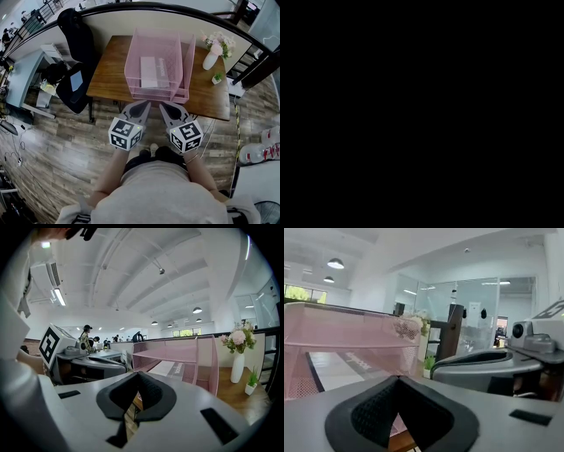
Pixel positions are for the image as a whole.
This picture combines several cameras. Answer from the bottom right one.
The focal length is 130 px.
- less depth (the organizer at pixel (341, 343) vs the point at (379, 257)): the organizer at pixel (341, 343)
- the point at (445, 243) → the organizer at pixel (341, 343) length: 217.0 cm
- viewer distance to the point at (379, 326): 36.1 cm
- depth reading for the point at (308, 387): 14.6 cm
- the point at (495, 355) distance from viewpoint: 16.0 cm
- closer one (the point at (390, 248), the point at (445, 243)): the point at (445, 243)
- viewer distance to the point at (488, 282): 294.0 cm
